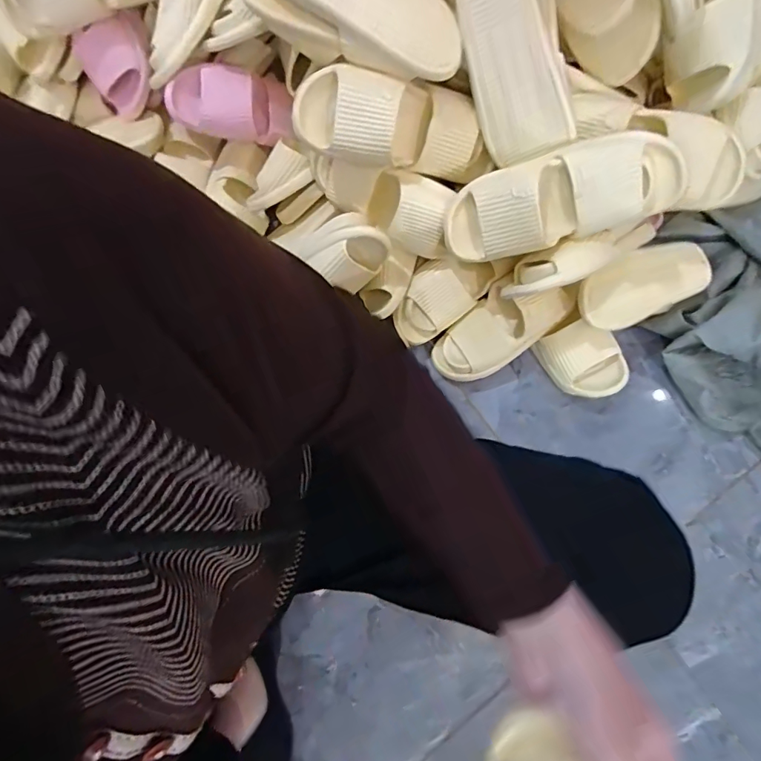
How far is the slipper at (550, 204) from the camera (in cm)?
57.1
